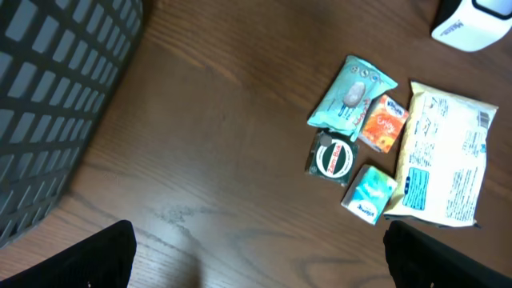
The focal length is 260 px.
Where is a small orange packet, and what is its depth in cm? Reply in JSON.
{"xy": [388, 116], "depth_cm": 38.1}
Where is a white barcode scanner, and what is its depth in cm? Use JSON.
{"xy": [474, 21], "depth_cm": 37.6}
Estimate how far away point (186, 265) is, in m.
0.38
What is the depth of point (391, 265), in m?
0.09
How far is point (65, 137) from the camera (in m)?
0.27
